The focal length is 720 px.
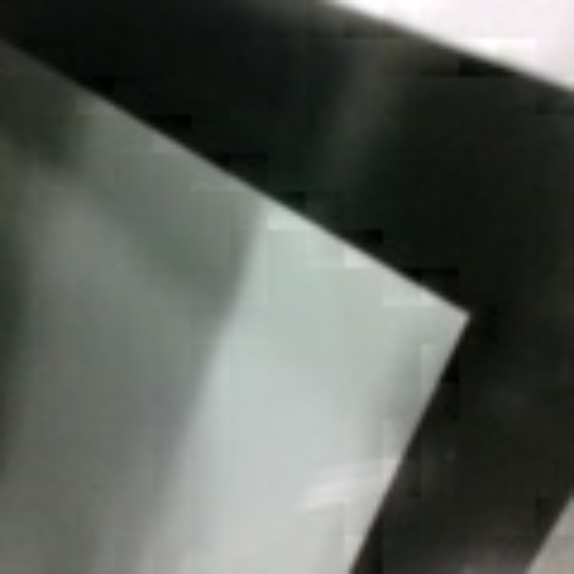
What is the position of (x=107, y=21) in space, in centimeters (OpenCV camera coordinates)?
(-3.2, -4.6, 11.6)

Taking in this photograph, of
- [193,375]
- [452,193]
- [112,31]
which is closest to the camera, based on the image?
[452,193]

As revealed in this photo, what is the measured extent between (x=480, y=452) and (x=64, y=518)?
0.492 feet

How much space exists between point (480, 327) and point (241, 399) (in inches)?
3.44

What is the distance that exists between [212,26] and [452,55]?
39 mm

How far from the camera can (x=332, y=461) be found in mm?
145

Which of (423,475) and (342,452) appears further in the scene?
(342,452)

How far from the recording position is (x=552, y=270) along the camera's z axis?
73mm

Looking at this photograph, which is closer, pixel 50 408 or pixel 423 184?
pixel 423 184

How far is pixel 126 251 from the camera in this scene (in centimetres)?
16.8

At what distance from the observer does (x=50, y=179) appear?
17.7cm

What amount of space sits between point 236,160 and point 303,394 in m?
0.062

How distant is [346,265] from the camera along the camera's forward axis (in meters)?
0.138

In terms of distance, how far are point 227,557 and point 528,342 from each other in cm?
11.3

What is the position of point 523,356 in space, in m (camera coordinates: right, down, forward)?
(0.022, 0.005, 0.075)

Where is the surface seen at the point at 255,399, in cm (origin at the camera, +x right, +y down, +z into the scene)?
(-1.2, 1.9, 15.4)

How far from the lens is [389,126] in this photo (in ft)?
0.275

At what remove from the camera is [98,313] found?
0.177 m

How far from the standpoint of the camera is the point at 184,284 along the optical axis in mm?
160

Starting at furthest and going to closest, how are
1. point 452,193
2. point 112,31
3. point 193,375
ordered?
point 193,375
point 112,31
point 452,193

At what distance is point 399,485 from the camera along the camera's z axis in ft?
0.278

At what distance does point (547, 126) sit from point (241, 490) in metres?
0.111

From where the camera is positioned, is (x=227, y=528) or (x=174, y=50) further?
(x=227, y=528)
